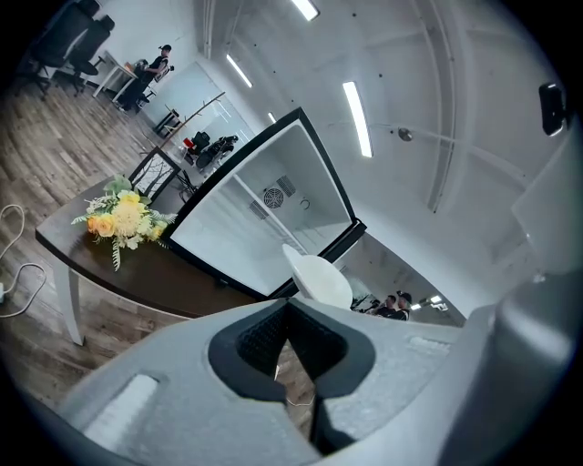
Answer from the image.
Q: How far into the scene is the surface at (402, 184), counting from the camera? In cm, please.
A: Looks like 231.1 cm.
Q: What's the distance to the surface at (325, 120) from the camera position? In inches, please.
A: About 102.2 in from the camera.
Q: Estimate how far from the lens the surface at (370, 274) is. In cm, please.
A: Depth: 398.7 cm.
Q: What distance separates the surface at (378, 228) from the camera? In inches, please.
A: Estimated at 102.5 in.
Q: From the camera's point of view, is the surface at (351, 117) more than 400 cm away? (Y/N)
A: N.
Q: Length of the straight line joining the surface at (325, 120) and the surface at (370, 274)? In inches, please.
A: They're about 178.7 in apart.
